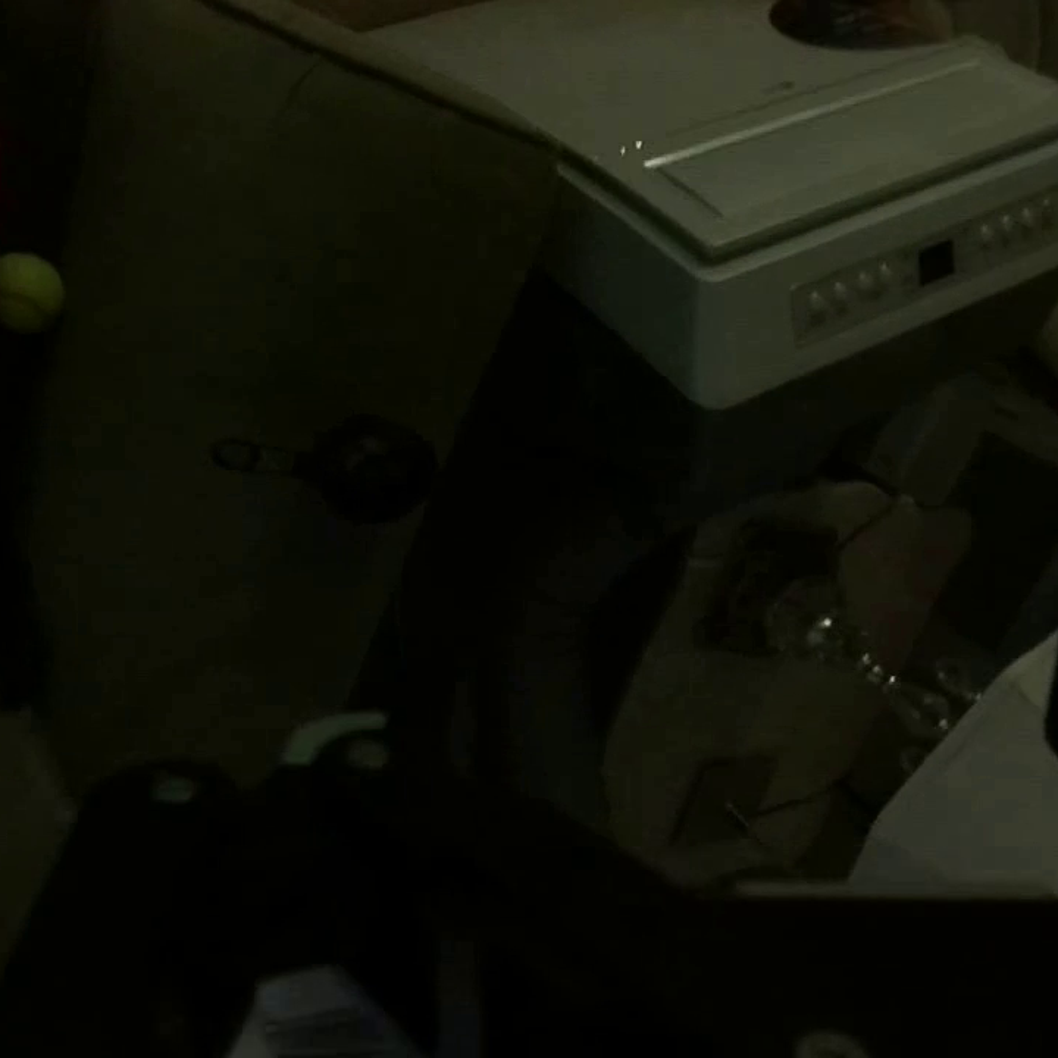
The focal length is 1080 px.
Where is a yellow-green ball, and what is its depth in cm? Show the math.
Position in the image: (22, 281)
Opposite edges: (23, 253), (23, 332)
Size in pixels = 332 - 253 = 79 px
Physical size: about 6.2 cm
Depth = focal length * physical size / size in pixels = 1080 * 6.2 / 79 = 84.8 cm
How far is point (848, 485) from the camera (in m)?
1.373
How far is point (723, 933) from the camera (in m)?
0.082
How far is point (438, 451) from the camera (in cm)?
87.9
